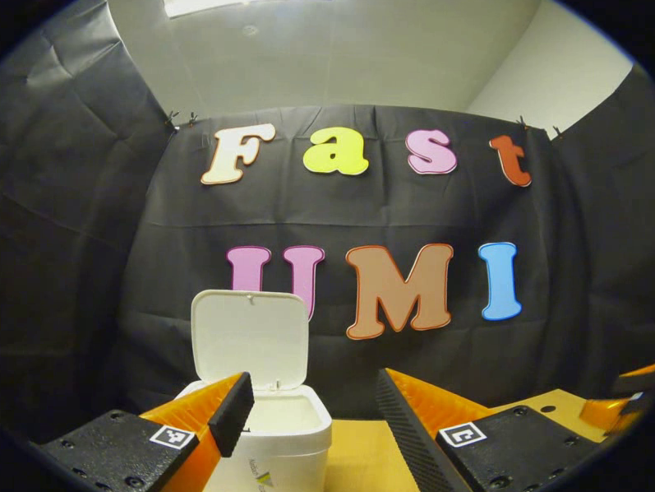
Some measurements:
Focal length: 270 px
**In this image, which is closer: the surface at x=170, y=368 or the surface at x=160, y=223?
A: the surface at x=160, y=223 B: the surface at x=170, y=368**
B

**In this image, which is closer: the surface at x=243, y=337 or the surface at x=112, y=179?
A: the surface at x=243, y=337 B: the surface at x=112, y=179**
A

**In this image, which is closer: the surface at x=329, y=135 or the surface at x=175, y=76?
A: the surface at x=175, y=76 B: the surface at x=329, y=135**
B

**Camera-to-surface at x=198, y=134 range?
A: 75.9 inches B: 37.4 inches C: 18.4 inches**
B

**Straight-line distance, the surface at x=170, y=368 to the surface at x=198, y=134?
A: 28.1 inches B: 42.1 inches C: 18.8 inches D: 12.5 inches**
B

